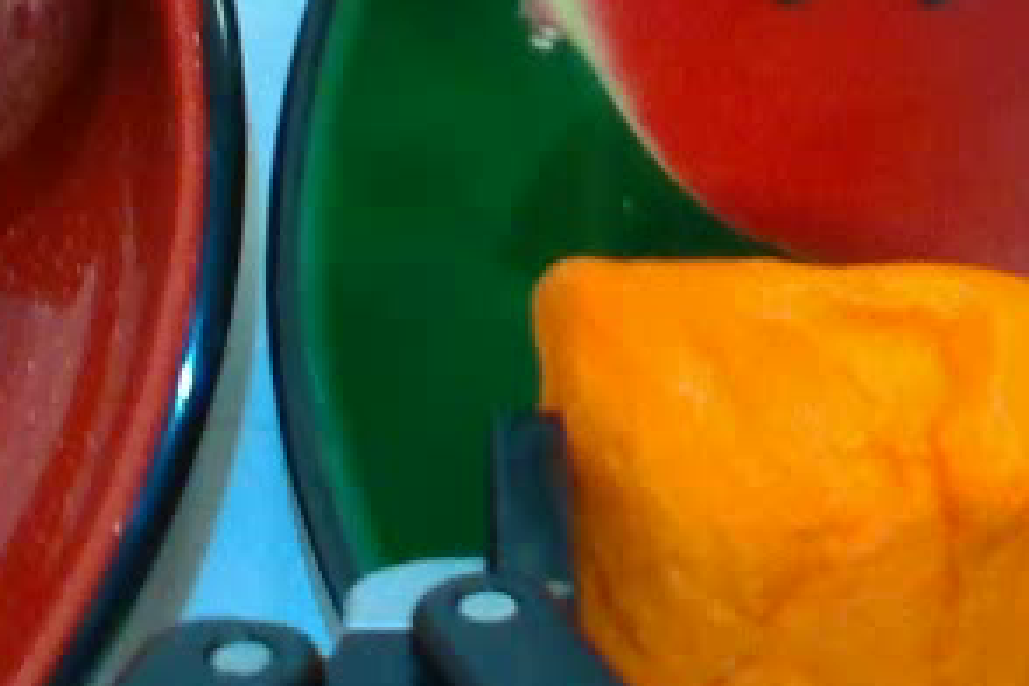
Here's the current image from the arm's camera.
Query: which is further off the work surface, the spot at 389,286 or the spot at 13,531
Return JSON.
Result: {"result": "spot at 389,286"}
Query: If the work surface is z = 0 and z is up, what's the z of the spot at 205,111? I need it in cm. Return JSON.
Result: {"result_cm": 3.6}
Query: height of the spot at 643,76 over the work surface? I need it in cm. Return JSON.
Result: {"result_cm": 6.9}
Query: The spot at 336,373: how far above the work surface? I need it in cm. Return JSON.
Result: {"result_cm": 3.1}
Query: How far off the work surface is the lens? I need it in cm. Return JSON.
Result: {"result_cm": 27.1}
